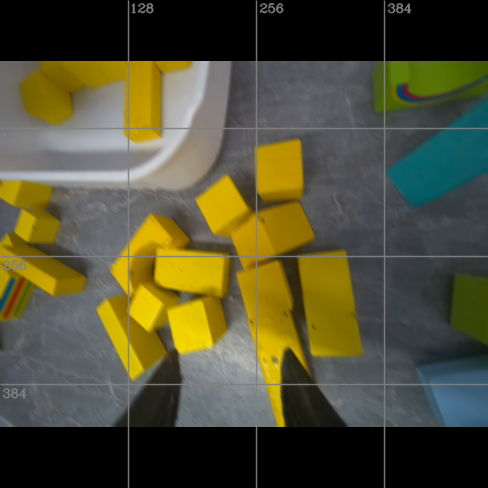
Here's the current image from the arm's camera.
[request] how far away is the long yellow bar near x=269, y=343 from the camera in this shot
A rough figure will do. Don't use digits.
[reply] fifteen centimetres
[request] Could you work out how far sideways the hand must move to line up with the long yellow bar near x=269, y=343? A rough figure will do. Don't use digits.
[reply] right: three centimetres
